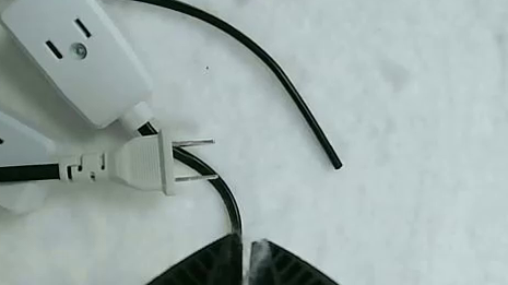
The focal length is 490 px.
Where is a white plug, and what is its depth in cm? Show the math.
Location: (58, 19)
Endpoints: (53, 83), (117, 28)
Size in pixels = √((117 − 53)² + (83 − 28)²) = 84 px
True size ≈ 2.8 cm
Depth = focal length × true size / size in pixels = 490 × 2.8 / 84 = 16.3 cm
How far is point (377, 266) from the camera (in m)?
0.203
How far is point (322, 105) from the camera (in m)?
0.195
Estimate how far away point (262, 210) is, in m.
0.197
